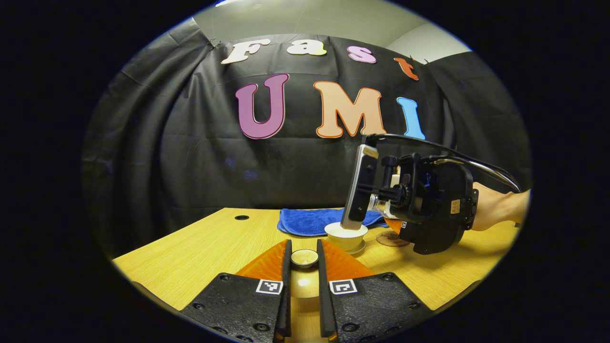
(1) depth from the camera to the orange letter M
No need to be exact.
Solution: 568 millimetres
